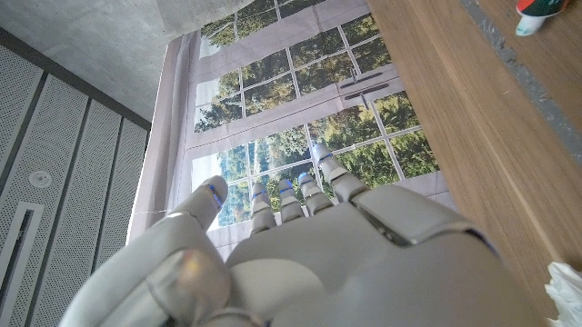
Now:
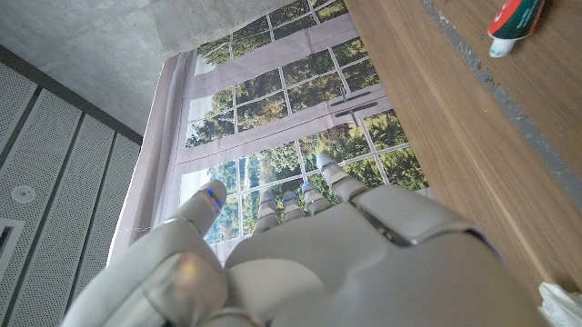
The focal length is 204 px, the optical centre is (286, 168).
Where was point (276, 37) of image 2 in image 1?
[283, 15]
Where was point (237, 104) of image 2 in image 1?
[244, 87]
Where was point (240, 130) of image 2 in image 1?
[248, 114]
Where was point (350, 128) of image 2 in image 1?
[360, 111]
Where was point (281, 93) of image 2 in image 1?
[289, 75]
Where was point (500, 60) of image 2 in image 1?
[527, 38]
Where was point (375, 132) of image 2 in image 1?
[385, 114]
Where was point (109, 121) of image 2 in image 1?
[116, 106]
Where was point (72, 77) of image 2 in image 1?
[76, 62]
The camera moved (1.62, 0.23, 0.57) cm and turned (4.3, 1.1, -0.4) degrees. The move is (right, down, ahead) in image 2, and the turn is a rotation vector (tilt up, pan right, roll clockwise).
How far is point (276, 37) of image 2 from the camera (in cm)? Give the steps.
In image 1: (283, 15)
Lens distortion: small, but non-square pixels can throw off triangulation
Estimated depth ≈ 87.7 cm
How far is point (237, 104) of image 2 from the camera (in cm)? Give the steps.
In image 1: (244, 87)
Lens distortion: small, but non-square pixels can throw off triangulation
Estimated depth ≈ 76.5 cm
